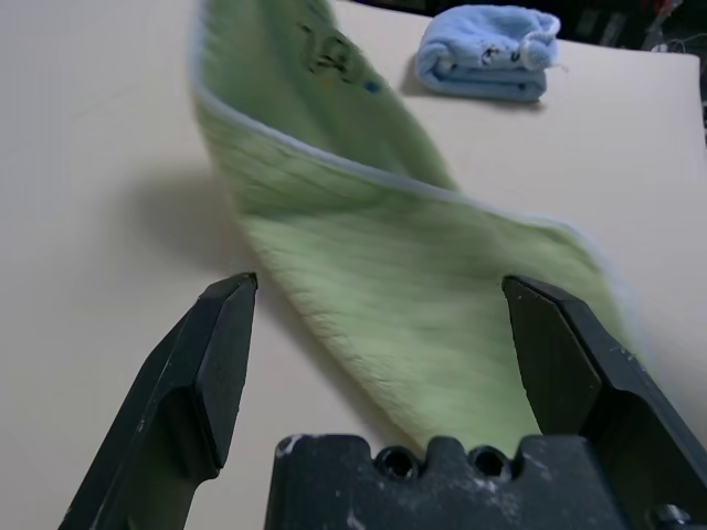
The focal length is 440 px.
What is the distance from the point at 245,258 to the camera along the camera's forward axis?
1.011ft

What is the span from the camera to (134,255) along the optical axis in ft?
1.023

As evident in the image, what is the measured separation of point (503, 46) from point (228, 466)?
0.469 m

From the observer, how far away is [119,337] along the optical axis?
0.263 metres

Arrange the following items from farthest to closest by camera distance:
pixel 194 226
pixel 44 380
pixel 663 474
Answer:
pixel 194 226, pixel 44 380, pixel 663 474

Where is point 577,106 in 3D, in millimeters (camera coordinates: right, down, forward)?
(240, -173, 465)

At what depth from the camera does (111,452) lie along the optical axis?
0.211ft

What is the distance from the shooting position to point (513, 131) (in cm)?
43.0

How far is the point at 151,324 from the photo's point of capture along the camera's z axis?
0.270 meters

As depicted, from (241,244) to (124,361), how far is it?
11.1 cm

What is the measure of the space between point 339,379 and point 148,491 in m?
0.179

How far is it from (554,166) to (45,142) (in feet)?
1.574

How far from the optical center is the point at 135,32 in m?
0.627

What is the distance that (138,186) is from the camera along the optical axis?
1.213ft

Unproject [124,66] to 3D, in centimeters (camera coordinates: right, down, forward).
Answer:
(-28.8, -25.3, 54.4)

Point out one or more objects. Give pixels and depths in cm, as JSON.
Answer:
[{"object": "blue towel", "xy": [486, 56], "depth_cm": 45.9}]

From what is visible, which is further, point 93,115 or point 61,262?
point 93,115

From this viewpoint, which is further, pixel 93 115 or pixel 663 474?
pixel 93 115
